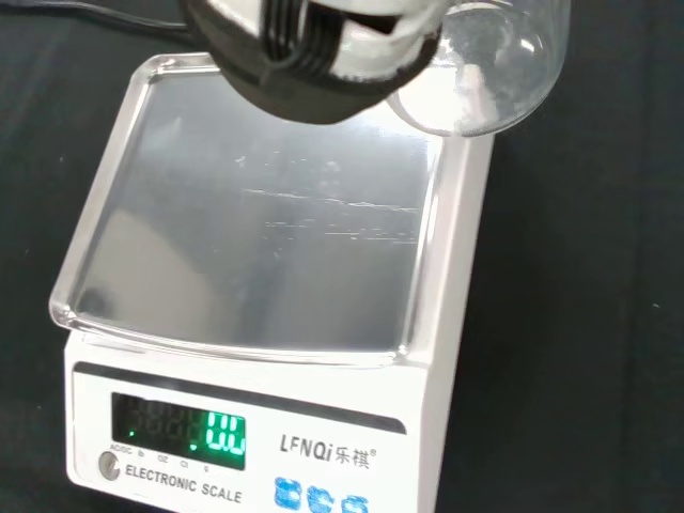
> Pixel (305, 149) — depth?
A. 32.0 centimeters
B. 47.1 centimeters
A
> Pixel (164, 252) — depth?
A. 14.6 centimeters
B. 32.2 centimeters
B
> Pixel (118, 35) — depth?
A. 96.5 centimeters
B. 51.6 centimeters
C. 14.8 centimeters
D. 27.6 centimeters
B
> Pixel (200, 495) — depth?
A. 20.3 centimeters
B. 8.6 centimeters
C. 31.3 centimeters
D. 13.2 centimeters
C
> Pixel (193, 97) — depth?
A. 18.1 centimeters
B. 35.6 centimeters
B
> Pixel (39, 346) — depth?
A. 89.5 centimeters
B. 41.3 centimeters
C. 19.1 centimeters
B
